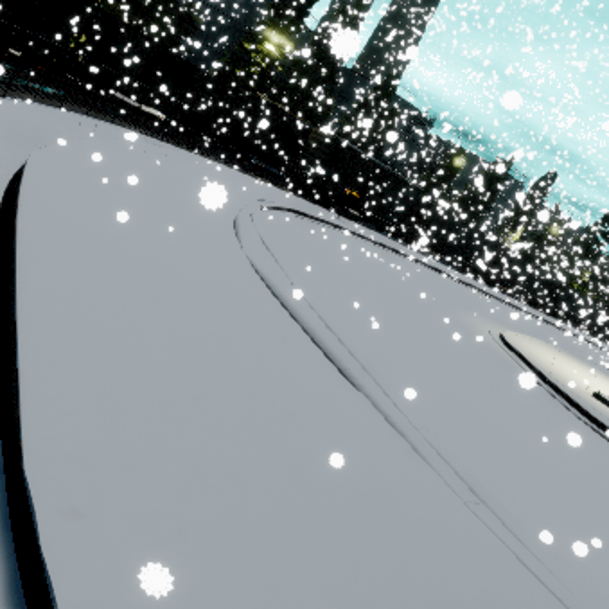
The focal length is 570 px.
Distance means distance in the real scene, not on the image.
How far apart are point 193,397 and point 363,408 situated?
302 cm

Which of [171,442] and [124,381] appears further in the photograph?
[124,381]

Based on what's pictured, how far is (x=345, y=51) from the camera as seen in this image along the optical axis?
3110mm

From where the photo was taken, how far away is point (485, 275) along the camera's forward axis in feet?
201

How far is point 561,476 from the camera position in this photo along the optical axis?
37.0 ft

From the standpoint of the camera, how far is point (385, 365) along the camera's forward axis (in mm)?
11768

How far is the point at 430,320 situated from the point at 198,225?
10110 millimetres

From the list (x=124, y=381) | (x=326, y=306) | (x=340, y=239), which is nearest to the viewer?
(x=124, y=381)

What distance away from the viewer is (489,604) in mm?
5391

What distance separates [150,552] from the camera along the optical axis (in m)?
3.71

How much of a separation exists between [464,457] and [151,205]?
314 inches

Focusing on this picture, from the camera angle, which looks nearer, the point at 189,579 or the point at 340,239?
the point at 189,579

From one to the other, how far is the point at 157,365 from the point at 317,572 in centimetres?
251

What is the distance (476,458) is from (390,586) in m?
5.21

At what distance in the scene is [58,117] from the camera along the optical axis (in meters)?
18.0

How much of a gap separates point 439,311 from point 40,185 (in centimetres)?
1768

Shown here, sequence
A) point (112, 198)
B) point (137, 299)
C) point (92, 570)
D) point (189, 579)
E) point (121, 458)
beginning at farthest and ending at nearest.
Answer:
1. point (112, 198)
2. point (137, 299)
3. point (121, 458)
4. point (189, 579)
5. point (92, 570)

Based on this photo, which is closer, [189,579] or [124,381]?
[189,579]

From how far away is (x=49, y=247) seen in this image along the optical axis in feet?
23.4

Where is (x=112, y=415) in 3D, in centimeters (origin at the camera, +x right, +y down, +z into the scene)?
(-157, 87, 471)

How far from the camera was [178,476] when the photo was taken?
14.8 ft

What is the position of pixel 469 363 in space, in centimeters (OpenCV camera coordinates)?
(453, 152, 1674)

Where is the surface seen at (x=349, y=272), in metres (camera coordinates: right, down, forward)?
(1.56, -1.28, 20.94)
